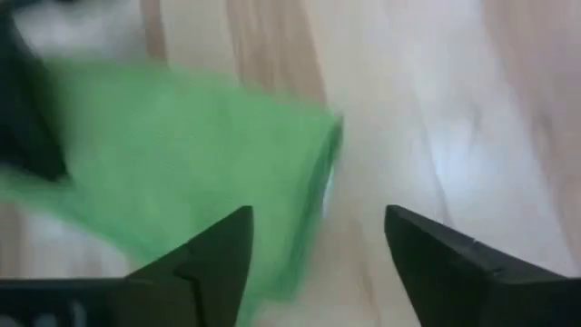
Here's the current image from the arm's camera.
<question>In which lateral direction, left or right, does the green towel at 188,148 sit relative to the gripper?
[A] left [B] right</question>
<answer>A</answer>
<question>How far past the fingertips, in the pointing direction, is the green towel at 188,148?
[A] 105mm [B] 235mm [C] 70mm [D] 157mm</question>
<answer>C</answer>
